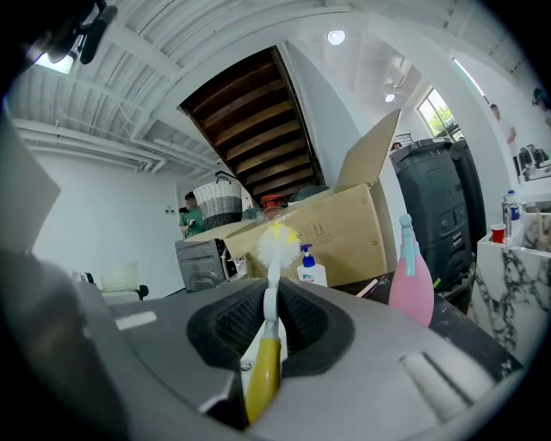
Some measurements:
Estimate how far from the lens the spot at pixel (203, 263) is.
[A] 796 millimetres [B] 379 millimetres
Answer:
A
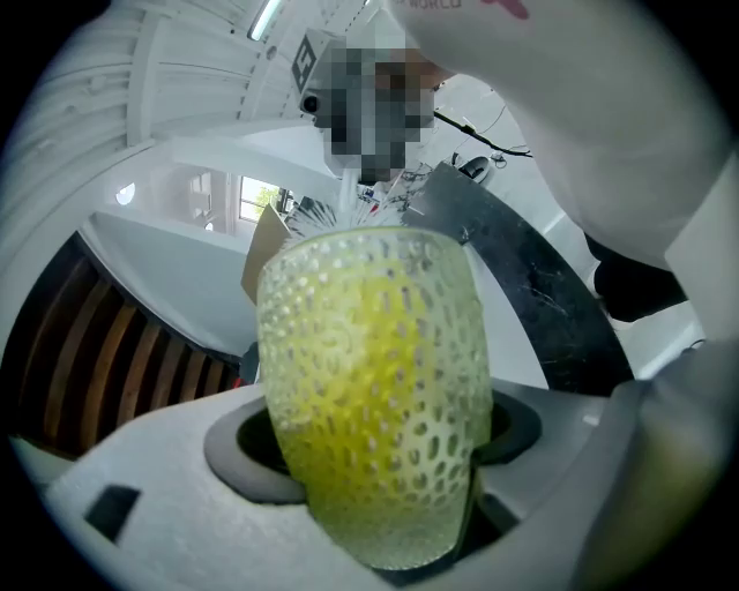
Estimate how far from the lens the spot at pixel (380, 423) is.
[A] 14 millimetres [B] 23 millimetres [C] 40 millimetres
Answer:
C
